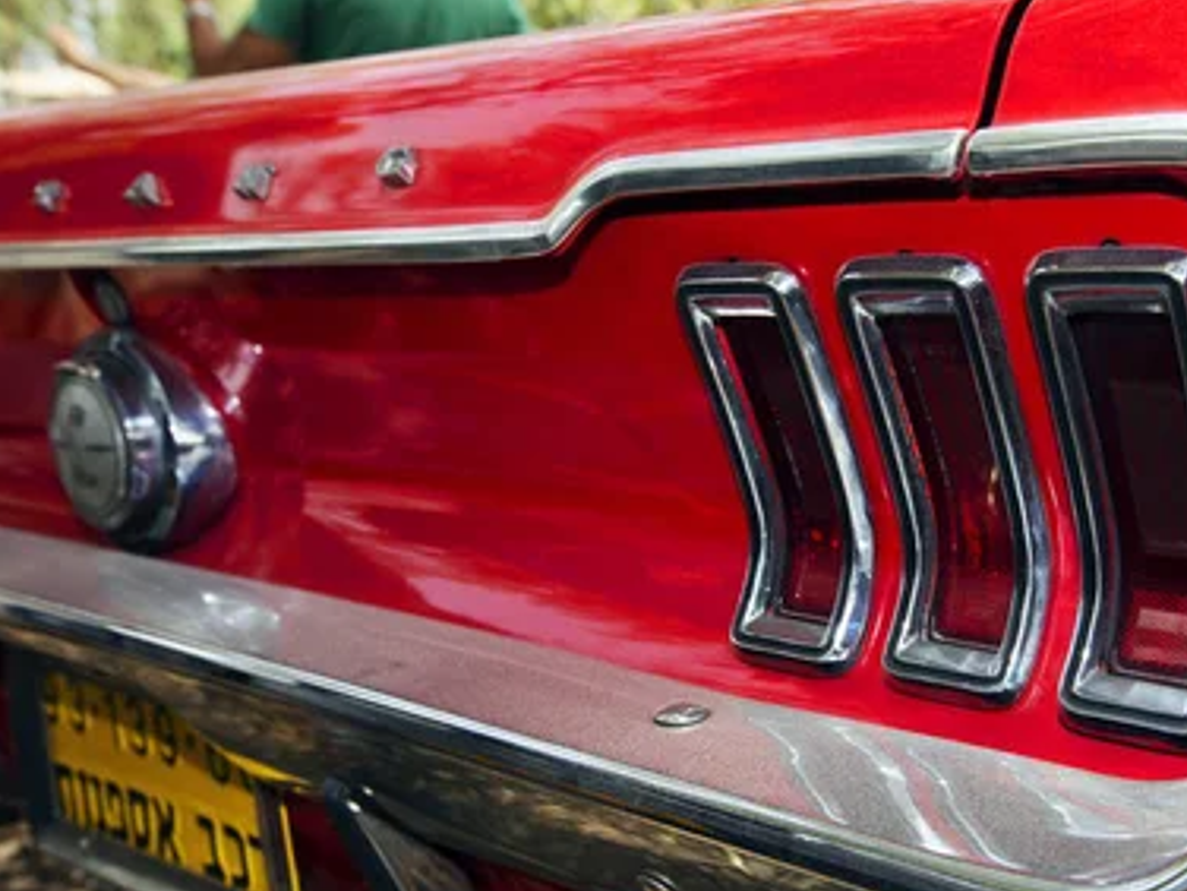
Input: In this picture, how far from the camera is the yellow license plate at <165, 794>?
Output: 173.8 cm
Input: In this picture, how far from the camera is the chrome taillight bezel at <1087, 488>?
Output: 130.3 cm
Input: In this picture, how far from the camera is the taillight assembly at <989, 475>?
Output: 136.8 cm
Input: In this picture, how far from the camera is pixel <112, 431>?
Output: 166.6 cm
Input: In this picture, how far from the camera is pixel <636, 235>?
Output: 143.6 cm
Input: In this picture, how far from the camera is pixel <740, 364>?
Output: 141.9 cm
